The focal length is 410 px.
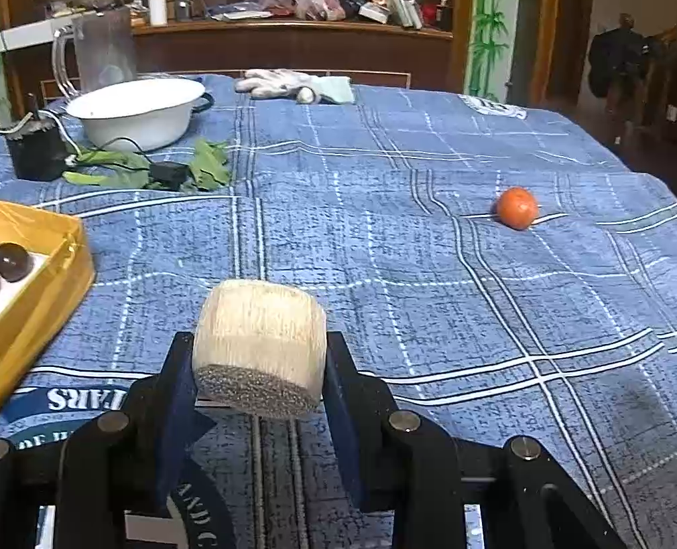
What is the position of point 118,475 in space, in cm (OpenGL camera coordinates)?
(-3.9, -3.9, -6.3)

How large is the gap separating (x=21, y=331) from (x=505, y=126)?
1.921ft

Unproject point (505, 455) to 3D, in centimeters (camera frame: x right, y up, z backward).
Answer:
(3.6, -3.8, -7.6)

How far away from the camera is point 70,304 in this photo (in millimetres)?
195

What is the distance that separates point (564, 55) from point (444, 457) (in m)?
5.017

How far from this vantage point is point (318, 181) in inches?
13.12

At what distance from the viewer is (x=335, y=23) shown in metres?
0.801

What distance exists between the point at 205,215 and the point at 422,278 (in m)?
0.147

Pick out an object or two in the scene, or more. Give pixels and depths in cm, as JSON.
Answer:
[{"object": "blue checked tablecloth", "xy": [397, 252], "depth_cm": 27.4}, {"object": "yellow-rimmed tray", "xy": [22, 319], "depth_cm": 15.4}]

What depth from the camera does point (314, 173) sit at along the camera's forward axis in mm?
339

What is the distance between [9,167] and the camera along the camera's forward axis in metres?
0.318

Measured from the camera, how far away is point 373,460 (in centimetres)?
7.5

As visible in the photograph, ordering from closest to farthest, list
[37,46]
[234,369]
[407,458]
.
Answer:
[407,458]
[234,369]
[37,46]

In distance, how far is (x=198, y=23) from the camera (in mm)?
757

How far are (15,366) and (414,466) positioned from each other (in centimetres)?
18.4

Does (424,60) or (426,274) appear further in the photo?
(424,60)

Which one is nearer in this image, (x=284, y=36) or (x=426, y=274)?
(x=426, y=274)

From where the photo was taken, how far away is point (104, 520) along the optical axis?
0.160 ft
